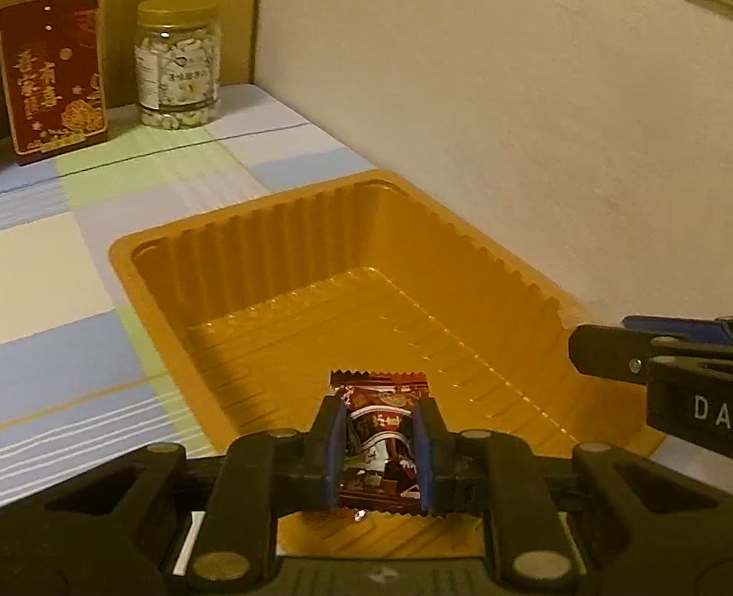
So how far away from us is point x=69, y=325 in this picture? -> 0.331 m.
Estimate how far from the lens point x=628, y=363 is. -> 0.163 m.
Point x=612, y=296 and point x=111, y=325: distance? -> 0.353 m.
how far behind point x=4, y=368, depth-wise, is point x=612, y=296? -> 0.083 m.
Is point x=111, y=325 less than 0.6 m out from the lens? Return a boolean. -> True
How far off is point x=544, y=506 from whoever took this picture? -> 0.075 m.
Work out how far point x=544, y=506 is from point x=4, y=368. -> 0.339 m.
